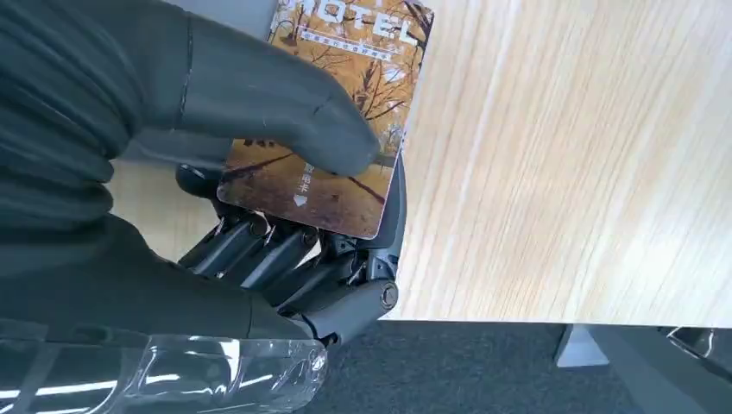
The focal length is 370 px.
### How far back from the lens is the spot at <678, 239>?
10.5 inches

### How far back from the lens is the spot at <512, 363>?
52.4 inches

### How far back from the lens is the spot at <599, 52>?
7.9 inches

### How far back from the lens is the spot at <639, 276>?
10.6 inches

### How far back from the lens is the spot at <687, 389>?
40.5 inches

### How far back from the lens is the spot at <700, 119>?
9.2 inches

